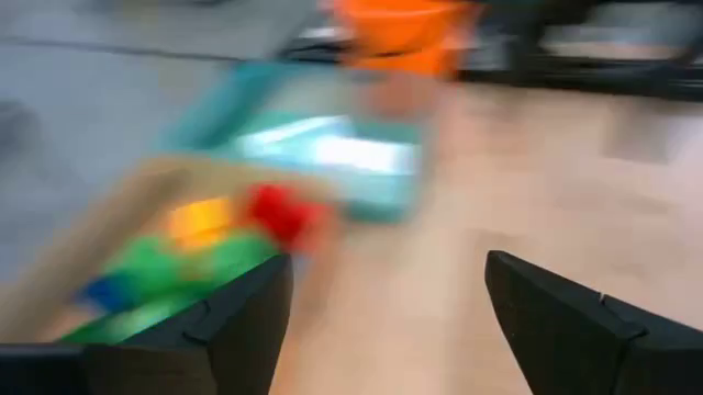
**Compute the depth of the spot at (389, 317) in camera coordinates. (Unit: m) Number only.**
0.26

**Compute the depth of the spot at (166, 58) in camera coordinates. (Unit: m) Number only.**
2.77

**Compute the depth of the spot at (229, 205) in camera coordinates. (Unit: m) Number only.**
0.32

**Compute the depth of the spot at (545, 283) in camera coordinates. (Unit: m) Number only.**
0.08

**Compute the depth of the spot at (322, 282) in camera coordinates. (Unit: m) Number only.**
0.27

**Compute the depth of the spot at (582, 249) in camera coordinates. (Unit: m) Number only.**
0.30

